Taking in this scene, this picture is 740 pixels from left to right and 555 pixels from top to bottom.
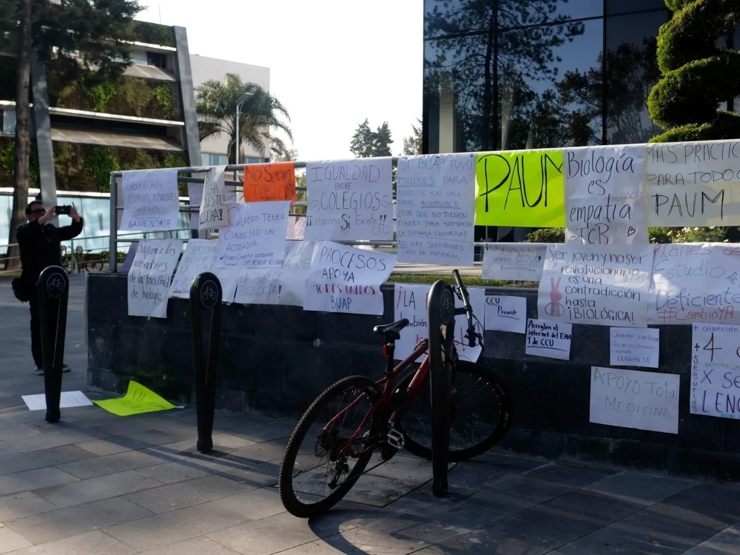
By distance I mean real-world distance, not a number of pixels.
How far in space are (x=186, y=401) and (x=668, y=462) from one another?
425 cm

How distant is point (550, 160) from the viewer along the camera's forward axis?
19.0ft

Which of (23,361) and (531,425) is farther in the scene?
(23,361)

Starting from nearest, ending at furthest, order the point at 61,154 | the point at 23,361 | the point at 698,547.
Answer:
the point at 698,547 < the point at 23,361 < the point at 61,154

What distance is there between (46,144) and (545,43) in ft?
90.0

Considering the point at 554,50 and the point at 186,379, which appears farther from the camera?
the point at 554,50

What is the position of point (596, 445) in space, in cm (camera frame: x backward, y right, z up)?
(-556, 148, -110)

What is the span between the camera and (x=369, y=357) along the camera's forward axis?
21.2 ft

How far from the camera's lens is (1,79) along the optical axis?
3579cm

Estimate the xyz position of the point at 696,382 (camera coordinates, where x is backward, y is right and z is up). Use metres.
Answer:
(-5.17, 1.99, -0.64)

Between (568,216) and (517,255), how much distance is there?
0.45m

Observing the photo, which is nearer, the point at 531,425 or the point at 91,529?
the point at 91,529

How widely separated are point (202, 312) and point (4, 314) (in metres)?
11.1

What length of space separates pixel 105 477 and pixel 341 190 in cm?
275

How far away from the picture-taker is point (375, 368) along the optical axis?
253 inches

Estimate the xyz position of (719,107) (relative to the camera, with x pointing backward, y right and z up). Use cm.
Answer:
(-1462, 604, 294)

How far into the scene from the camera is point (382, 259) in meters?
6.51

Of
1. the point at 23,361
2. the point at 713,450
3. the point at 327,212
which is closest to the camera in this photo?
the point at 713,450

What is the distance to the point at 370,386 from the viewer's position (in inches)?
195

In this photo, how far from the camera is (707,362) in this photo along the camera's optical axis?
514 cm

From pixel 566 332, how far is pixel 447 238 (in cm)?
112

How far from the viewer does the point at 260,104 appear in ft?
186

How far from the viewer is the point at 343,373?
21.7 feet
